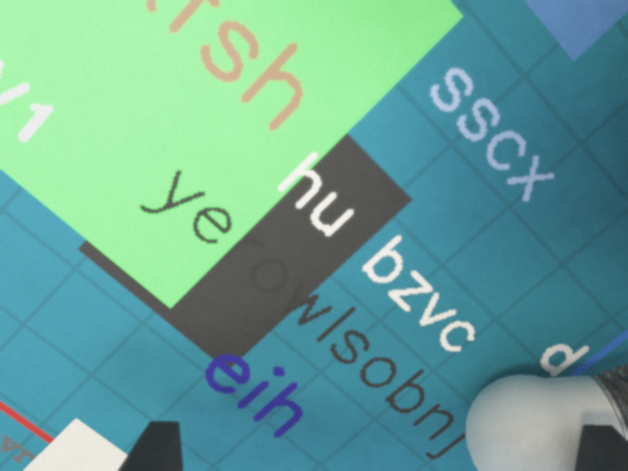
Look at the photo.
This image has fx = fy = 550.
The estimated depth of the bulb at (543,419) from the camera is 9.6 cm.
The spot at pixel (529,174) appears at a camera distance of 10.1 cm.
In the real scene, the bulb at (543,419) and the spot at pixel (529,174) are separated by 4.4 cm, point to point.
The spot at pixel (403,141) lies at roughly 9.8 cm from the camera.
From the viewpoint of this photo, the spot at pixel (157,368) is 11.2 cm away.
